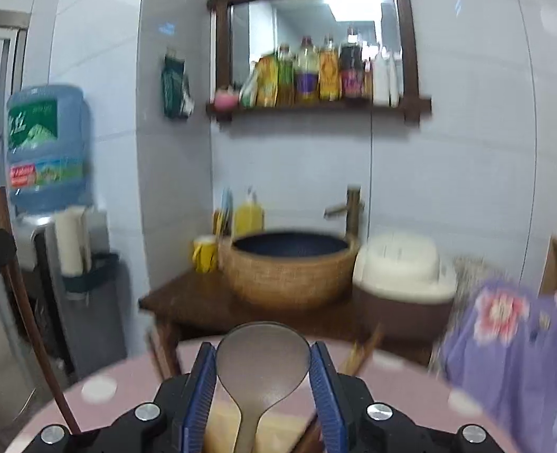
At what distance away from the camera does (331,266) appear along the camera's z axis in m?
0.763

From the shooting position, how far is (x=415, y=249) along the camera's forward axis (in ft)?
2.257

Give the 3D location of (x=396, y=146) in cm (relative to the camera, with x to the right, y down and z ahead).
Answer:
(39.0, -27.2, 100.8)

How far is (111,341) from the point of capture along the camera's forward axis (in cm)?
96.6

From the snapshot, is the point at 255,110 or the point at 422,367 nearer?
the point at 422,367

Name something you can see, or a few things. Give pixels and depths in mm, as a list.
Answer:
- translucent grey-brown plastic spoon (261,381): 115 mm

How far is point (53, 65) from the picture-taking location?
0.923 metres

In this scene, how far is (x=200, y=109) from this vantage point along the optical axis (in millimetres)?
1139

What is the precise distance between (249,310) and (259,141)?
2.068 feet

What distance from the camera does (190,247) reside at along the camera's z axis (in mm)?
1140

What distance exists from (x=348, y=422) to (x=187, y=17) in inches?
50.43

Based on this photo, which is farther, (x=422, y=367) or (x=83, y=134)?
(x=83, y=134)

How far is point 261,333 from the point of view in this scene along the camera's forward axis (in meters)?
0.128

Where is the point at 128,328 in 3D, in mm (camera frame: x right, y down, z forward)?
(-531, 351, 1020)

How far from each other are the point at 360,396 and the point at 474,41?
1208 mm

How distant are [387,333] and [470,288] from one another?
0.289 metres

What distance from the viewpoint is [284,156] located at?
1142 millimetres
